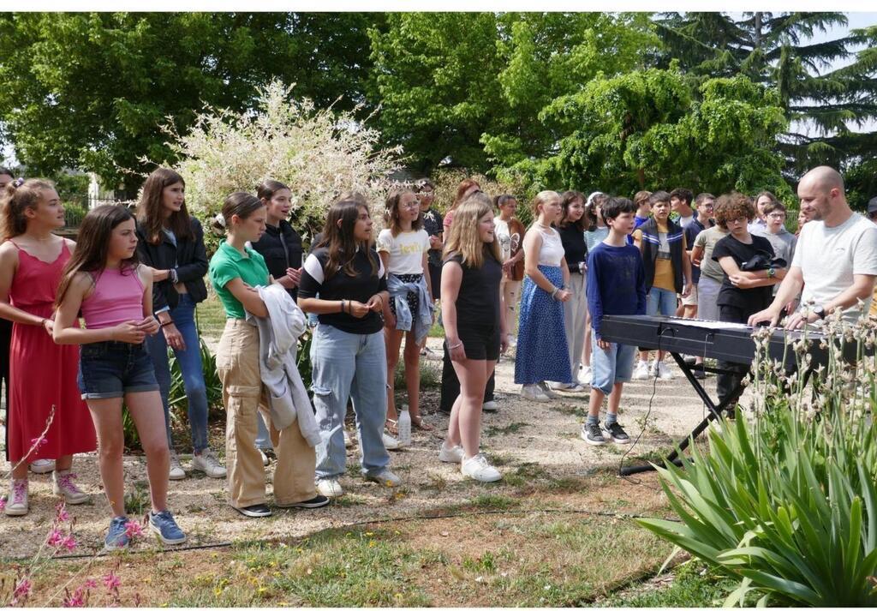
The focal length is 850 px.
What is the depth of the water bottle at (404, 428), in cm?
678.5
